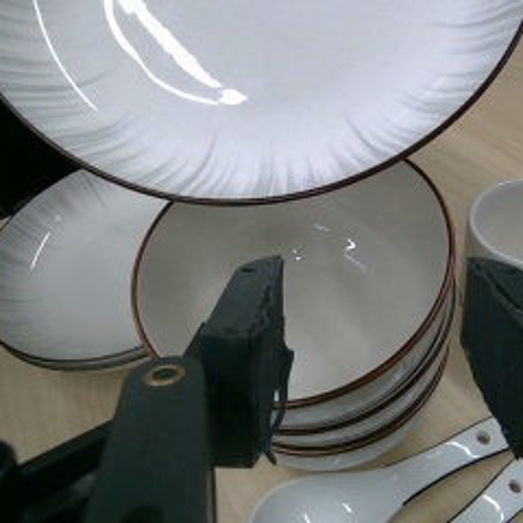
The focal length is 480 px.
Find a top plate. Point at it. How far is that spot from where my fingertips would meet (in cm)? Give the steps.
Where the fingertips would meet: pixel (369, 288), depth: about 11.2 cm
Top plate: pixel (229, 101), depth: about 16.2 cm
Forward = object depth - fingertip depth = 16.2 - 11.2 = 5.0 cm
Right of the fingertips: about -4.4 cm
Down from the fingertips: about -6.1 cm
Straight-line distance = sqrt(forward^2 + right^2 + down^2) = sqrt(5.0^2 + (-4.4)^2 + (-6.1)^2) = 9.0 cm
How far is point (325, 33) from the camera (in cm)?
16.4
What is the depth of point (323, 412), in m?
0.15
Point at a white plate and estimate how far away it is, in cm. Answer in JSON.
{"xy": [53, 288], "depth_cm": 30.7}
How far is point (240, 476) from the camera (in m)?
0.23
